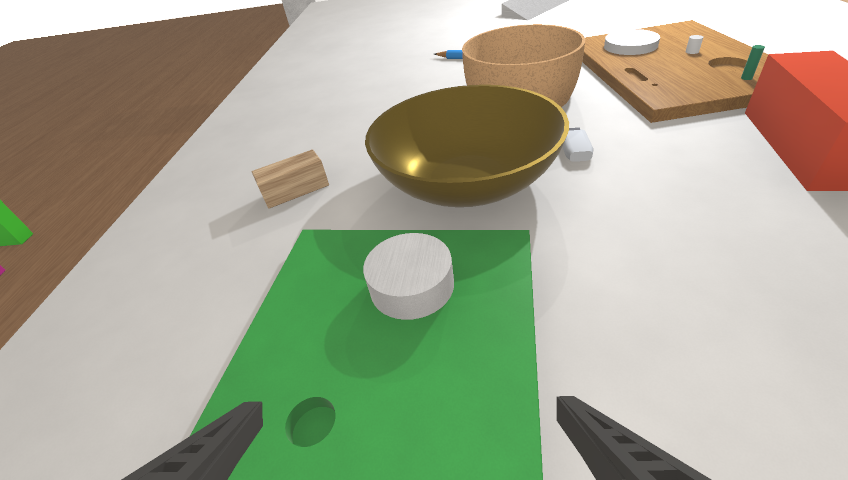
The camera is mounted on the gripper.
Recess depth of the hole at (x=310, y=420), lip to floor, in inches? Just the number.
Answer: 0.4
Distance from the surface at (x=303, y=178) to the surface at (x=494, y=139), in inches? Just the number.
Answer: 6.1
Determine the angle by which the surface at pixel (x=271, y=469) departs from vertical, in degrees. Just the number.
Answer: 90
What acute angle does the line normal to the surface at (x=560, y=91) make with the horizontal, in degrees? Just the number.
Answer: 11
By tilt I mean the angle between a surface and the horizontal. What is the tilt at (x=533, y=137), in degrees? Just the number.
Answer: 51
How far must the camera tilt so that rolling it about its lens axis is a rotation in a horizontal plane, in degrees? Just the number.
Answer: 49
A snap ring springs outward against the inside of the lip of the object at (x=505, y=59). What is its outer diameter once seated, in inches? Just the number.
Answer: 4.1
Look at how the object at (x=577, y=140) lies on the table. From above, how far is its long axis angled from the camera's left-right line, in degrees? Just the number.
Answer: 87
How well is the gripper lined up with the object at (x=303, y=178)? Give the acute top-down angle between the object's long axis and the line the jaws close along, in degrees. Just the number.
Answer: 27
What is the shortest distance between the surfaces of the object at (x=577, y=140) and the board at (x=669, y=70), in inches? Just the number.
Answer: 2.4
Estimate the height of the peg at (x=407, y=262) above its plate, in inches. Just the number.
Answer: 0.7
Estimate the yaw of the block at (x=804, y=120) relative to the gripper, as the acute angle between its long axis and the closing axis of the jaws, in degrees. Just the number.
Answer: 77
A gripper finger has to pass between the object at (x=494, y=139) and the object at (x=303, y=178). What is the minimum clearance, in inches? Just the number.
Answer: 1.8
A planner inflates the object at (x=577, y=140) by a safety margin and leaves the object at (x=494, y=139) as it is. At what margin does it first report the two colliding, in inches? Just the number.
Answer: 0.9
